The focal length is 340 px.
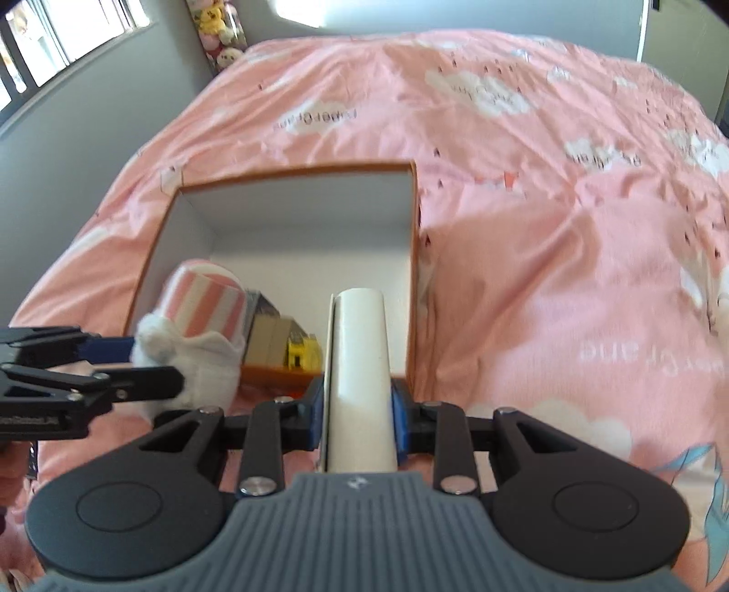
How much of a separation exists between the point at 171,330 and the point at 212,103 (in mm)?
865

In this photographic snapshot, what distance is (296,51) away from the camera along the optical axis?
881mm

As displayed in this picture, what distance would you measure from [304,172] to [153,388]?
0.897 ft

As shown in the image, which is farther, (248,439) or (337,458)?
(337,458)

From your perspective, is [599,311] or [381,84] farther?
[381,84]

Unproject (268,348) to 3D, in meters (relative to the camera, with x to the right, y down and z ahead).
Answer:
(-0.090, 0.040, 0.323)

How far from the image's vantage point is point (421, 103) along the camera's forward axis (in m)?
0.54

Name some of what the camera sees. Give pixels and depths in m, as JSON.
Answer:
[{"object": "white case", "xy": [360, 364], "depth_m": 0.122}]

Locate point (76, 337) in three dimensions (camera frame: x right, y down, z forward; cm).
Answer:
(-19.1, 2.0, 17.1)

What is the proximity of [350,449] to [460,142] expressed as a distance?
527mm

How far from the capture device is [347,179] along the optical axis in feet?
1.15

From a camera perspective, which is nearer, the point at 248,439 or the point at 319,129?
the point at 248,439

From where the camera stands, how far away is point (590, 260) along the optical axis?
285mm

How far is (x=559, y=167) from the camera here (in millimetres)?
455

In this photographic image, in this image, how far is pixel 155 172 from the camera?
1.706ft

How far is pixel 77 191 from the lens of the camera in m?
1.07

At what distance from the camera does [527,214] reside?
1.103 feet
